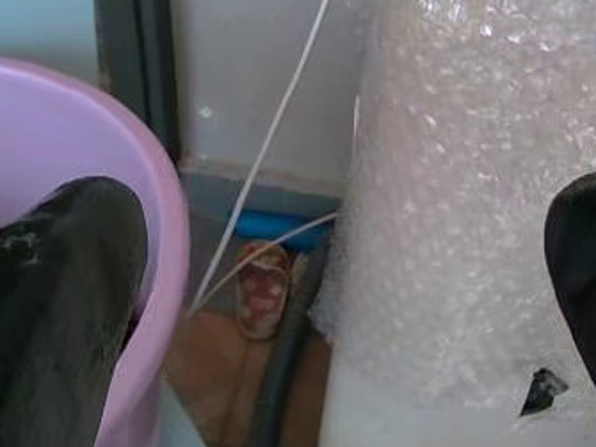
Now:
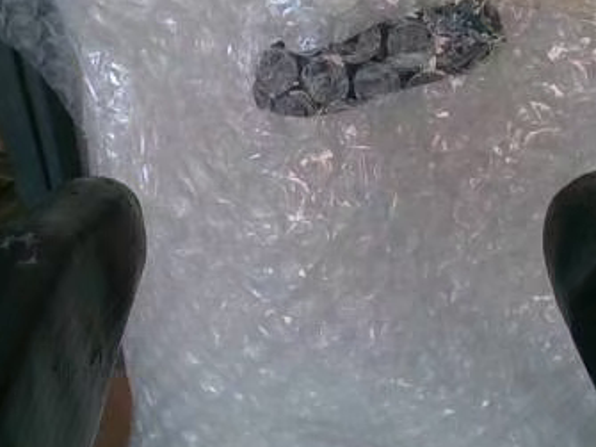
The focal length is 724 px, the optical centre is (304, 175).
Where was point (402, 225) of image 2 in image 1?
out of view
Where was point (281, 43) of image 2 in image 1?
out of view
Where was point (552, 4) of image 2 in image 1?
out of view
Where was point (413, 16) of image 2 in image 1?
out of view
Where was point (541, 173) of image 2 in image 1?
out of view
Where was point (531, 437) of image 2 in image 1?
out of view
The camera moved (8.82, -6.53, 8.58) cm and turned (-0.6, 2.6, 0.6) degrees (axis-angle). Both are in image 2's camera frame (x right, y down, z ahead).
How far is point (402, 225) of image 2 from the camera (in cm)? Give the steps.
Match in image 1: out of view, so can't triangulate
Estimated depth: about 18.5 cm
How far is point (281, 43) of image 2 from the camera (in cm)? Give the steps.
Match in image 1: out of view, so can't triangulate
Estimated depth: about 16.3 cm
